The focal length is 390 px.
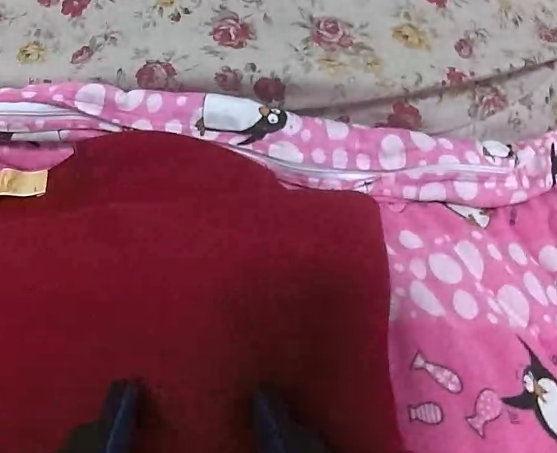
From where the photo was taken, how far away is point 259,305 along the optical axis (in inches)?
5.33

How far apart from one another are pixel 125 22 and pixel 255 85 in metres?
0.10

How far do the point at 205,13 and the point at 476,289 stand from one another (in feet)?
0.73

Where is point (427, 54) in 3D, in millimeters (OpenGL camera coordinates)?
(104, 116, -227)

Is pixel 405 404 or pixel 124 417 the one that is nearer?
pixel 124 417

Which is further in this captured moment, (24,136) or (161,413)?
(24,136)

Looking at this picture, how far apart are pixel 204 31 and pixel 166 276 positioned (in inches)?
6.49

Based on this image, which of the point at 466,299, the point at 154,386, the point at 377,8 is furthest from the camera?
the point at 377,8

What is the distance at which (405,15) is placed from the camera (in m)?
0.23

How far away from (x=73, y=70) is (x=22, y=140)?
5.6 centimetres

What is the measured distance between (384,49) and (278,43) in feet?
0.22

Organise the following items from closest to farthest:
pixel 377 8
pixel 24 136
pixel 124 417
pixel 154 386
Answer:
pixel 124 417 → pixel 154 386 → pixel 24 136 → pixel 377 8

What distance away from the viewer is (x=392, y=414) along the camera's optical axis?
0.357ft

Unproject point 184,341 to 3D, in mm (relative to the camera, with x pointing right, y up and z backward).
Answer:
(-32, -39, -123)

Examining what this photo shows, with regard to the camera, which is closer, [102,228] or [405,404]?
[405,404]

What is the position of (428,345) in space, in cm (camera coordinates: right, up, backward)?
(6.4, -4.6, -14.6)

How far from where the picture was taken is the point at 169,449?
9.7 centimetres

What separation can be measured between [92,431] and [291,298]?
0.08 metres

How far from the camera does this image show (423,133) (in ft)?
0.77

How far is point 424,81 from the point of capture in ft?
0.73

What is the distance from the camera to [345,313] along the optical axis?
13.7 cm

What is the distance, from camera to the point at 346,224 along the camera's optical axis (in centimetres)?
16.9

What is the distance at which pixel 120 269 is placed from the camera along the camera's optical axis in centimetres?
14.0
